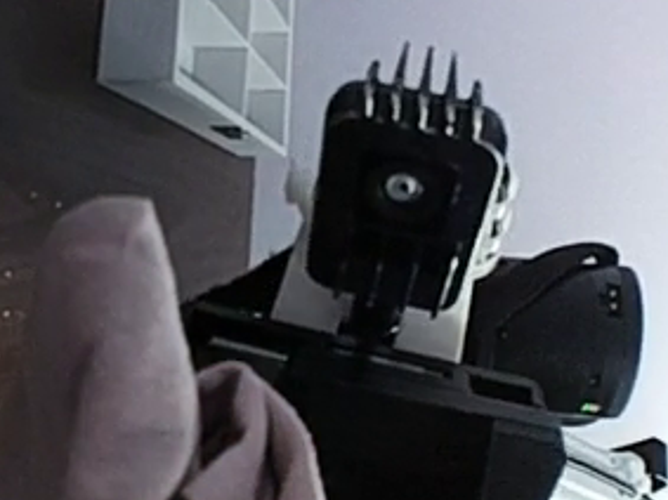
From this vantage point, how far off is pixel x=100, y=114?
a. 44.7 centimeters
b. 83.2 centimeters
a
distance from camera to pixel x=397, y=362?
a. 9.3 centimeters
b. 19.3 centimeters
b
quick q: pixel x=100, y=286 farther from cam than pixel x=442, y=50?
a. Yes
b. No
b
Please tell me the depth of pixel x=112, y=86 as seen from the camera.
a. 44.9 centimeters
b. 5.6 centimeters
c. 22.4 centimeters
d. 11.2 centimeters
a
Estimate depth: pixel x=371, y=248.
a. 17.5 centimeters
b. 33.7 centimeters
a
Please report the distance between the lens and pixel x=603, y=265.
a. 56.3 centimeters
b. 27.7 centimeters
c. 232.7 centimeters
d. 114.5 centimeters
b
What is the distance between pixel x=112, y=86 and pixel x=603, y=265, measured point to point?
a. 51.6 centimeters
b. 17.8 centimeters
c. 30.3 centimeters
c
